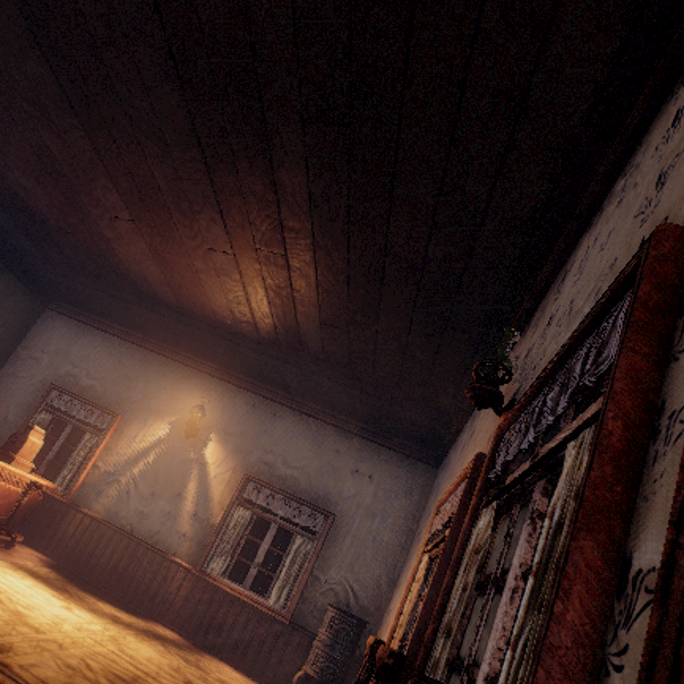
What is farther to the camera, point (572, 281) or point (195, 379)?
point (195, 379)

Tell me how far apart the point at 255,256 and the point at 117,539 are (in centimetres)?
509

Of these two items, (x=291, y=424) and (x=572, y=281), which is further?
(x=291, y=424)

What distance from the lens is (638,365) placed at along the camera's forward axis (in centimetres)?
124

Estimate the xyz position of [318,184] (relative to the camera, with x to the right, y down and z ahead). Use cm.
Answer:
(-21, -120, 401)

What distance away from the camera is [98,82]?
399 cm

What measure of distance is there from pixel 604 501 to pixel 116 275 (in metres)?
7.26

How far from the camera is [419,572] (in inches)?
157

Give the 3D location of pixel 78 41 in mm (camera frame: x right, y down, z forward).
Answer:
(-1963, -2213, 3717)

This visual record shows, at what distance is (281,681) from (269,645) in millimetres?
466

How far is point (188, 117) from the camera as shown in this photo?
12.9ft

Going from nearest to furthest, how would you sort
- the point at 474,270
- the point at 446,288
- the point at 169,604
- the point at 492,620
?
1. the point at 492,620
2. the point at 474,270
3. the point at 446,288
4. the point at 169,604

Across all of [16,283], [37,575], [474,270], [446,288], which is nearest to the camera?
[474,270]

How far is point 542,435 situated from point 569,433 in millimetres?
786

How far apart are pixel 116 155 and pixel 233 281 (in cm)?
179

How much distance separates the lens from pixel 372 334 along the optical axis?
560 cm

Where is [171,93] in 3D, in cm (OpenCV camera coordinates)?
(-129, -184, 380)

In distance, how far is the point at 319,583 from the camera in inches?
276

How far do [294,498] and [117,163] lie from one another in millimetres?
5135

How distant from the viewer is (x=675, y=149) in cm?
198

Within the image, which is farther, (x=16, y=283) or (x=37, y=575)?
(x=16, y=283)

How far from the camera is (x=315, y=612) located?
6828 mm

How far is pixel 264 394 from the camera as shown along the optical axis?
8.36 m
